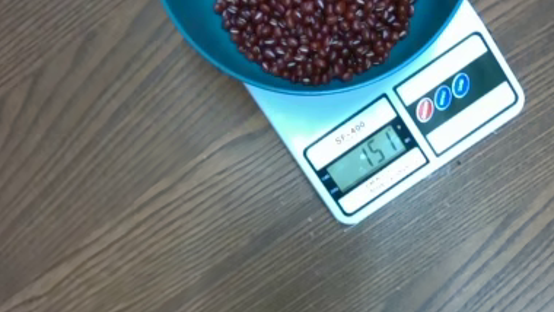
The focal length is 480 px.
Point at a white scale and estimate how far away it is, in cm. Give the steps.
Position in the image: (371, 136)
Edge pixels: (296, 159), (487, 31)
Span in the image = √((487 - 296)² + (159 - 31)²) = 230 px
Actual span ≈ 15.3 cm
Depth = focal length · actual span / span in the image = 480 · 15.3 / 230 = 31.9 cm
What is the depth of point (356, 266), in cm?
34.3
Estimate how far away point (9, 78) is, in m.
0.346
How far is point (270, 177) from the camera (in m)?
0.342
